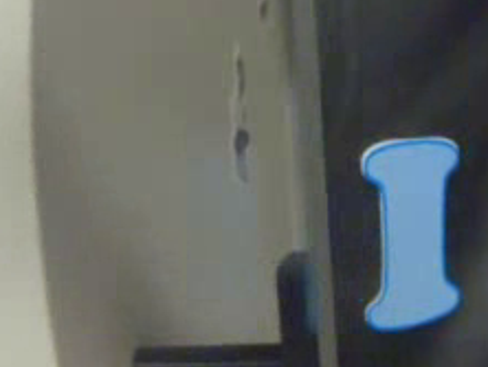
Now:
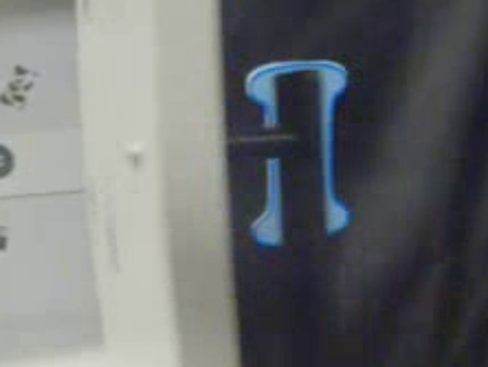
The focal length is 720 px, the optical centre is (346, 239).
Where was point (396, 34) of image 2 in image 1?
out of view
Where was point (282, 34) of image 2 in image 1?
[395, 109]
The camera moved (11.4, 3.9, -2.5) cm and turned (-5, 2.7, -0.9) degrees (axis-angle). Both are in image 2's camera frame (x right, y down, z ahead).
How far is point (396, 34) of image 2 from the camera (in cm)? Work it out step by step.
Same point in image 1: out of view, so can't triangulate
Estimated depth ≈ 106.8 cm
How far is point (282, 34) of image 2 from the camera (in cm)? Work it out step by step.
Same point in image 1: (395, 109)
Lens distortion: too large to triangulate
Estimated depth ≈ 99.4 cm
